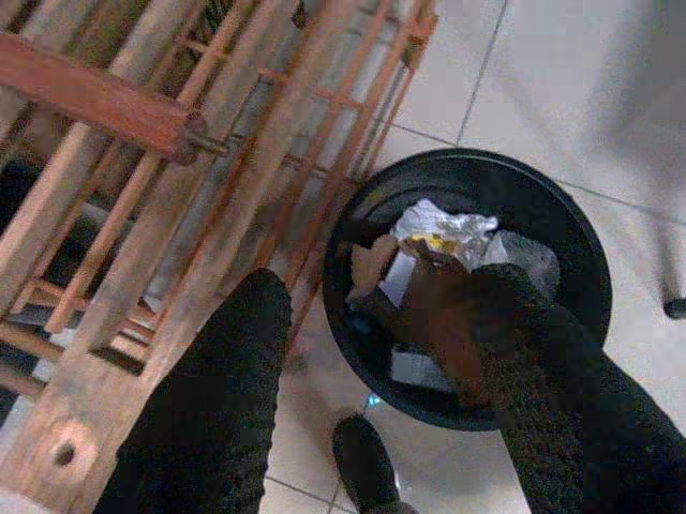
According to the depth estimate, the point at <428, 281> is 52.2 cm from the camera.
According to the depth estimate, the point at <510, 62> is 73.6 cm from the camera.
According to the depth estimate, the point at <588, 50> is 73.9 cm from the camera.
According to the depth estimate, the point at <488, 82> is 73.0 cm from the camera.
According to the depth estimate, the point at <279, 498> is 60.0 cm from the camera.
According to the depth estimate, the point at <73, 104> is 16.4 cm from the camera.
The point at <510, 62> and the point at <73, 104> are 73.8 cm apart.
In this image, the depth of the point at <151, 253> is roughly 19.9 cm.
